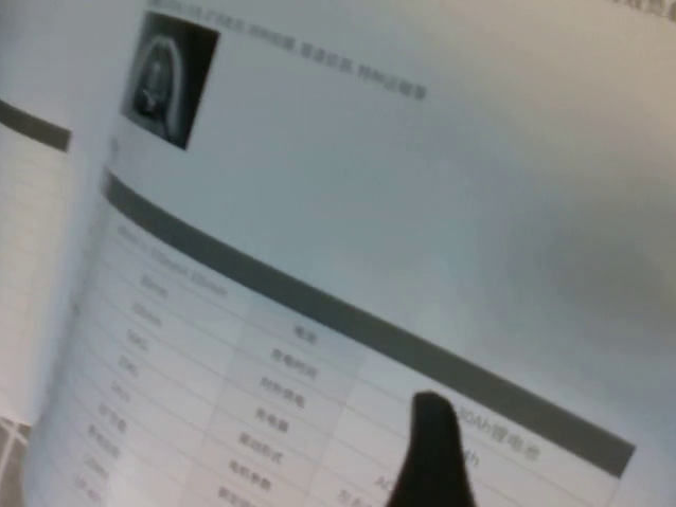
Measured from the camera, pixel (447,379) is 16.2 cm away.
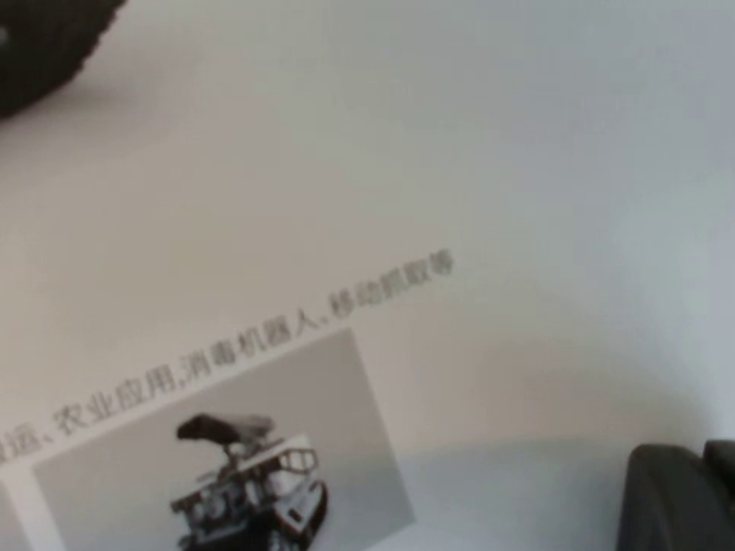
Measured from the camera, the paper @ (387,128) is 10.4 cm away.
